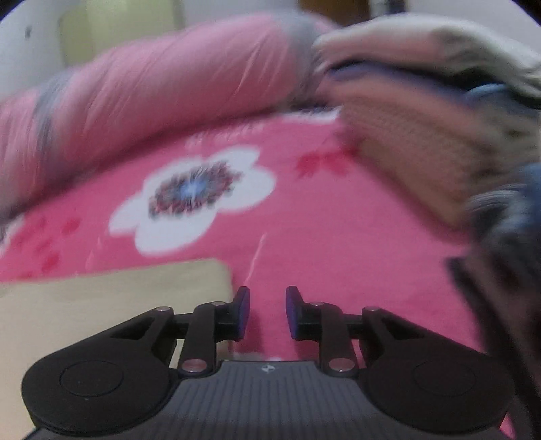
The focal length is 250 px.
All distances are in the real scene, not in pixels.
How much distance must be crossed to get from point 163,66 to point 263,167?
12.61 inches

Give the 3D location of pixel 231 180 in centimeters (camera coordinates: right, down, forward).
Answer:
(-5.2, -7.4, 35.6)

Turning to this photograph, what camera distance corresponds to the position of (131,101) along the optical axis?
41.7 cm

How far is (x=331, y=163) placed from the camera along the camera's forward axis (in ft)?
1.19

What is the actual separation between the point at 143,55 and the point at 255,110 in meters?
0.30

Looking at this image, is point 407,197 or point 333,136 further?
point 333,136

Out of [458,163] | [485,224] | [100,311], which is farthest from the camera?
[458,163]

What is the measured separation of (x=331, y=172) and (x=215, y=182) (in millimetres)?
166

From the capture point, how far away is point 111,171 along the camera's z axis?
485 mm

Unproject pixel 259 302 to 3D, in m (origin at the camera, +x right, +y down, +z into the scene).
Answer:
(-0.006, 0.054, 0.191)

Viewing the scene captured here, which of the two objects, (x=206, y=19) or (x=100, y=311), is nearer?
(x=100, y=311)

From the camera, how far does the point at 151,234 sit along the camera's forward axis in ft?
0.94

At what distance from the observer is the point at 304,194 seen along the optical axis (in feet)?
1.01

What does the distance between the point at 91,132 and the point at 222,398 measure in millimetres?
590

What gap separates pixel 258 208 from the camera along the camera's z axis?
0.968 feet

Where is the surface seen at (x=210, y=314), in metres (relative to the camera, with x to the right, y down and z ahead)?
(-0.021, 0.030, 0.088)

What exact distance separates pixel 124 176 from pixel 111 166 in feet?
0.38

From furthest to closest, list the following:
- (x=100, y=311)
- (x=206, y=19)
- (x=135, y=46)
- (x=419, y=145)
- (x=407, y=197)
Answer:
(x=206, y=19) > (x=135, y=46) > (x=407, y=197) > (x=419, y=145) > (x=100, y=311)

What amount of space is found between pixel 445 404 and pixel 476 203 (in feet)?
0.54

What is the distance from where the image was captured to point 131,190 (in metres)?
0.39

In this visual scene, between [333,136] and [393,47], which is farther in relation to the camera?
[333,136]

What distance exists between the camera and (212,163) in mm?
407

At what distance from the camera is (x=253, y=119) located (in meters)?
0.57
